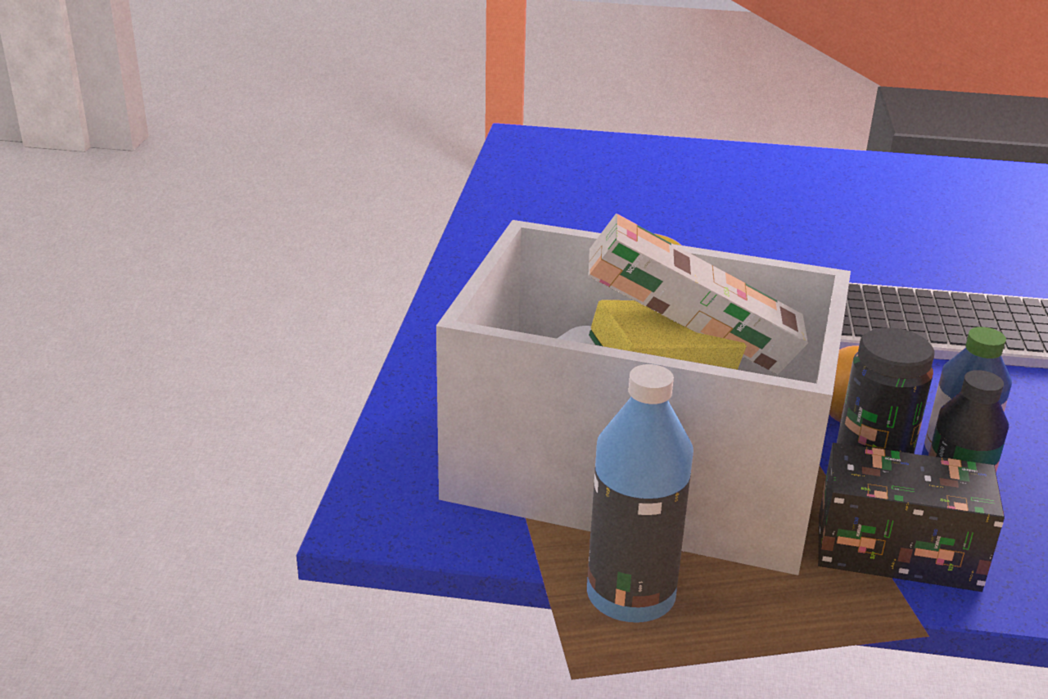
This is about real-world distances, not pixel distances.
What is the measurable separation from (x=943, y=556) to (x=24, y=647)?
63.72 inches

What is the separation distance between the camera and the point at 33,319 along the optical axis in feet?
9.60

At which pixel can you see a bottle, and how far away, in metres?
(639, 502), 0.843 metres

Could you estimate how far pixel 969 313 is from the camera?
128.3 cm

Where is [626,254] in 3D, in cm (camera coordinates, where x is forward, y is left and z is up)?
(94.5, -8.0, 7.4)

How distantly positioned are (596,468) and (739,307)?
20.0cm

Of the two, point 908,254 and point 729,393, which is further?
point 908,254

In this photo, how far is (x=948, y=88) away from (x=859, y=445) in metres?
3.52

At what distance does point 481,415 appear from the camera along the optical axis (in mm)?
963

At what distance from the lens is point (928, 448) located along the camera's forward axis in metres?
1.07

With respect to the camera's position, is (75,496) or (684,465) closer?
(684,465)

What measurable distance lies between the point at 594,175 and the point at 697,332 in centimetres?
66.3

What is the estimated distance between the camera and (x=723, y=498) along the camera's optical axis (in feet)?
3.07

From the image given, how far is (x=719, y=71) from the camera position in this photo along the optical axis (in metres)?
4.63

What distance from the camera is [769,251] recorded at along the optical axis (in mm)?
1433

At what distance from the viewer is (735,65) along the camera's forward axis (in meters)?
4.70

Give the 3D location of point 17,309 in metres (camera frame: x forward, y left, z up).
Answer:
(2.963, 1.240, 0.097)

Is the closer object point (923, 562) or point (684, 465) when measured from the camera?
point (684, 465)
